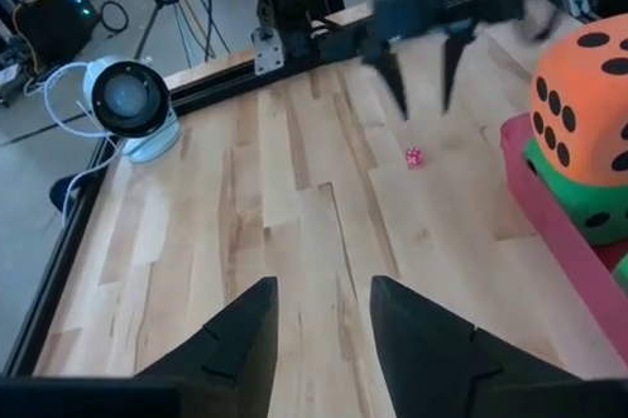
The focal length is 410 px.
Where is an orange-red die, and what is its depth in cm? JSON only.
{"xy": [609, 95], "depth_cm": 21.6}
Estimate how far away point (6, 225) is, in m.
2.484
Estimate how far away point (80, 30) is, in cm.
403.5
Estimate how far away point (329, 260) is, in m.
0.410
